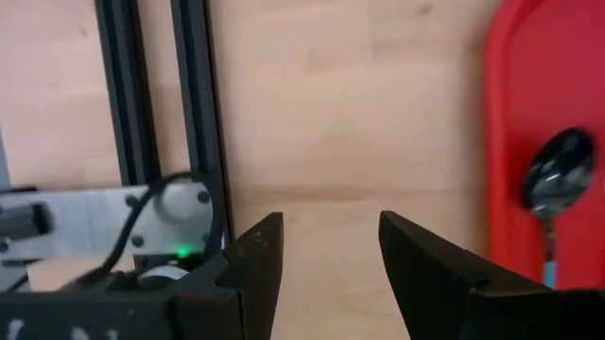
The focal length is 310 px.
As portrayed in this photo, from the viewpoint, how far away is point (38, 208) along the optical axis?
8.55 inches

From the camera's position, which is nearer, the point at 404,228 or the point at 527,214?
the point at 404,228

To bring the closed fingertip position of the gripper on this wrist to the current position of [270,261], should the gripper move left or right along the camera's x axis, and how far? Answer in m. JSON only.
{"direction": "left", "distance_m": 0.019}

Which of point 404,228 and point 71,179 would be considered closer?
point 404,228

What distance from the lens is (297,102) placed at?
21.8cm

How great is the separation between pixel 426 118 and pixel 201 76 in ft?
0.519

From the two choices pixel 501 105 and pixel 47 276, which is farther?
pixel 47 276

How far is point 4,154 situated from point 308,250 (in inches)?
9.46

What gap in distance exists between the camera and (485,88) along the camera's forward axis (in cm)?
20.7

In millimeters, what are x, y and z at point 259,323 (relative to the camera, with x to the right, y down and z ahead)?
(-11, 36, 73)

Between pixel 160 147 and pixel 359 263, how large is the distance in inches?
6.70

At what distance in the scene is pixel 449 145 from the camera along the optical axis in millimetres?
215

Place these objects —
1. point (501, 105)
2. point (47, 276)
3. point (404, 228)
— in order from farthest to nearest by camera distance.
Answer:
1. point (47, 276)
2. point (501, 105)
3. point (404, 228)

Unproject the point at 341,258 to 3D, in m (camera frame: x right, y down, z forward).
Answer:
(0.028, 0.064, 0.229)

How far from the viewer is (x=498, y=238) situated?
20.5 cm

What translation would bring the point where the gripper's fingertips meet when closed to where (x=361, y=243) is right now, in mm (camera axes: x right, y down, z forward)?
(32, 33, 117)

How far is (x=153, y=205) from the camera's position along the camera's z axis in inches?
8.20

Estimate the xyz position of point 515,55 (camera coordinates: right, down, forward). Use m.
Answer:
(0.143, -0.080, 0.205)

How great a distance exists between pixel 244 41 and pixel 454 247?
0.643 ft

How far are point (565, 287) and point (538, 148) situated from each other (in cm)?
10.5

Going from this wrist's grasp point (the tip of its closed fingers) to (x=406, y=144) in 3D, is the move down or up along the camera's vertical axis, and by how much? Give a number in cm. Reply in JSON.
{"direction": "up", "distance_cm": 3.9}

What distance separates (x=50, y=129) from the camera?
0.727 ft

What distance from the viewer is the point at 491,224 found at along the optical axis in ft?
0.672

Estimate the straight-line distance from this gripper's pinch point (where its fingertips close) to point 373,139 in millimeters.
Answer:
123

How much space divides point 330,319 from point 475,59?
0.216 m

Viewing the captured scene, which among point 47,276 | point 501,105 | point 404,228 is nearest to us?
point 404,228

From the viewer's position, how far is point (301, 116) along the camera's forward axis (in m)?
0.219
